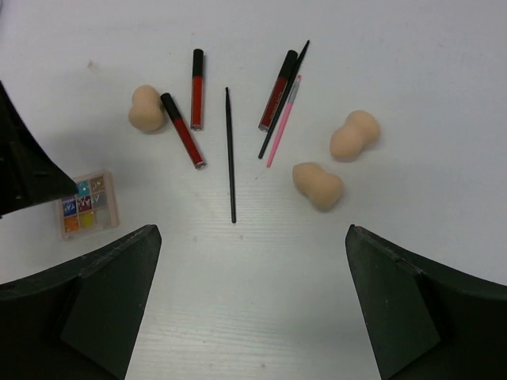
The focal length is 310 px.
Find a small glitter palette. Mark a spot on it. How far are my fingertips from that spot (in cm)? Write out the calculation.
Where the fingertips would meet: pixel (250, 232), depth ≈ 14.9 cm
Small glitter palette: pixel (90, 211), depth ≈ 36.3 cm
Ahead = object depth - fingertip depth = 36.3 - 14.9 = 21.4 cm
Right of the fingertips ≈ -18.7 cm
Down from the fingertips ≈ 0.6 cm
Distance = √(ahead² + right² + down²) = √(21.4² + (-18.7)² + 0.6²) = 28.4 cm
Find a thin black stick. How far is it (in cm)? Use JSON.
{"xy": [303, 51], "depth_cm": 37.4}
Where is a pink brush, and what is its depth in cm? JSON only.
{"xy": [298, 79], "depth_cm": 36.9}
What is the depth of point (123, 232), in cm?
35.5
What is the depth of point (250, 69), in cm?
38.0
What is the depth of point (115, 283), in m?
0.104
